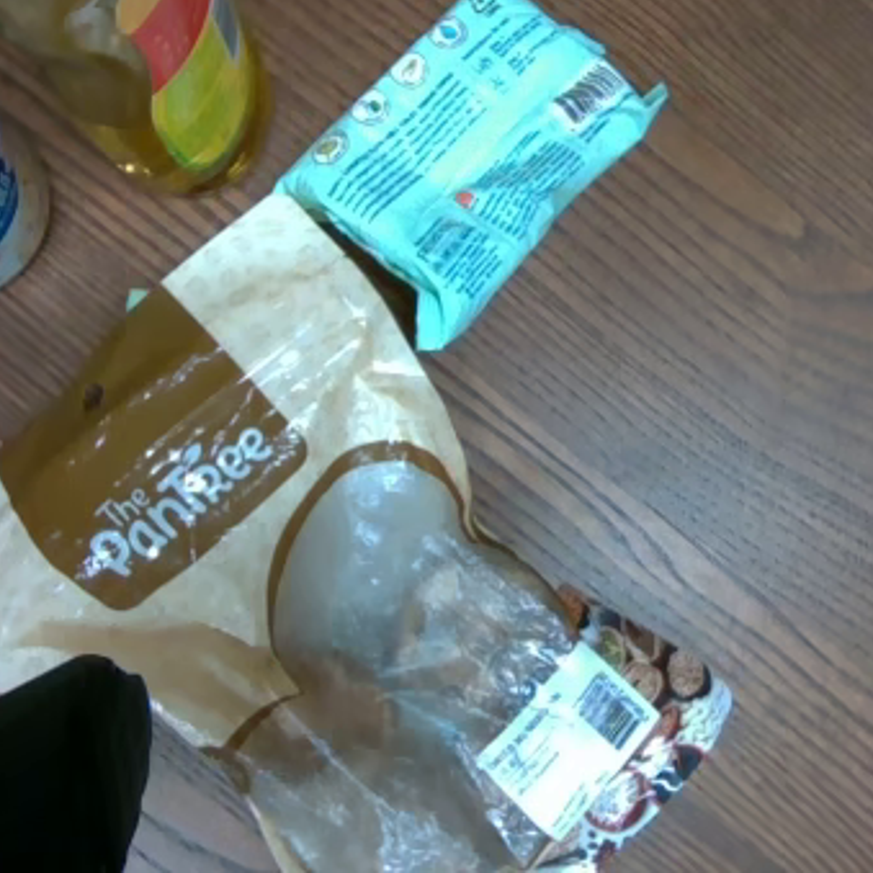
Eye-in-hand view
<question>How far must the jaws travel forward to reach the level of the white barcode label?</question>
<answer>Approximately 11.7 cm</answer>
<question>Up or down in my own frame, to aim at the white barcode label?</question>
<answer>Down</answer>
<question>Relative to the gripper, is the white barcode label on the left?</question>
<answer>No</answer>
